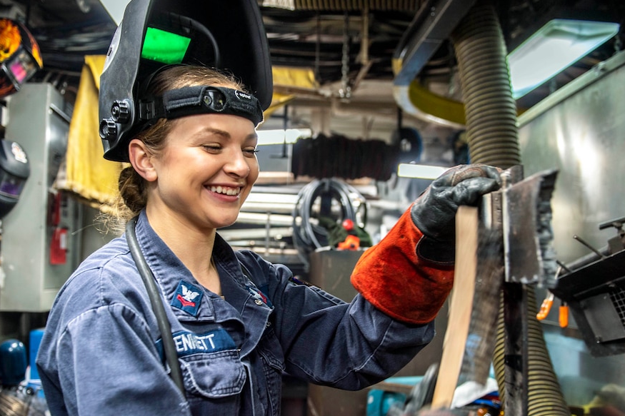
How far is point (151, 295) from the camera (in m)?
0.984
